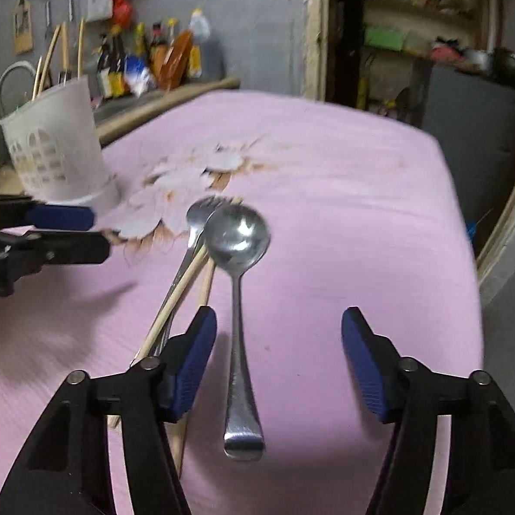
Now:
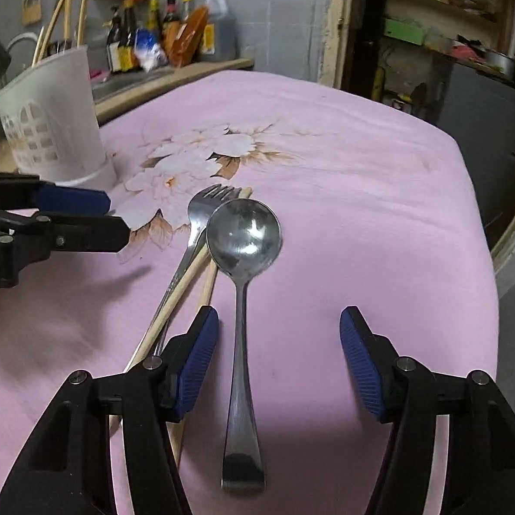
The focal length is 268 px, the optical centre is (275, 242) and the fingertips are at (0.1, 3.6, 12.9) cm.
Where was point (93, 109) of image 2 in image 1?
[95, 134]
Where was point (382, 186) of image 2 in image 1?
[362, 186]
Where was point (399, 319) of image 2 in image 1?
[382, 304]
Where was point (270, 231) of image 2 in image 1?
[258, 229]
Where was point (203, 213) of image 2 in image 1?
[200, 220]
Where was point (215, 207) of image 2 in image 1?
[210, 213]
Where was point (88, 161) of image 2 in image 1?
[93, 181]
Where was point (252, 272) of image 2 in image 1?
[245, 265]
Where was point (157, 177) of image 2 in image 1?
[157, 192]
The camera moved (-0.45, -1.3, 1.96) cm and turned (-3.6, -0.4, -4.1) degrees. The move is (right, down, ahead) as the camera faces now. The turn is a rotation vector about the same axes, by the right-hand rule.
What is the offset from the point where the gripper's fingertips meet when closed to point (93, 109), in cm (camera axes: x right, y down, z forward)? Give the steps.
In image 1: (95, 134)
Lens distortion: too large to triangulate
Depth ≈ 16.0 cm
Right of the camera ≈ -14.8 cm
Down from the camera ≈ -10.8 cm
Offset = (right, down, depth) - fingertips = (-14.8, -10.8, 16.0) - (0.1, 3.6, 12.9) = (-14.9, -14.4, 3.1) cm
If I closed now, would that point be between the fingertips? no
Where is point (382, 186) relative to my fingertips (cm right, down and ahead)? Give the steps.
In image 1: (362, 186)
Lens distortion: too large to triangulate
Depth ≈ 20.3 cm
Right of the camera ≈ 8.8 cm
Down from the camera ≈ -4.6 cm
Offset = (right, down, depth) - fingertips = (8.8, -4.6, 20.3) - (0.1, 3.6, 12.9) = (8.7, -8.2, 7.4) cm
If I closed now, would that point be between the fingertips? no
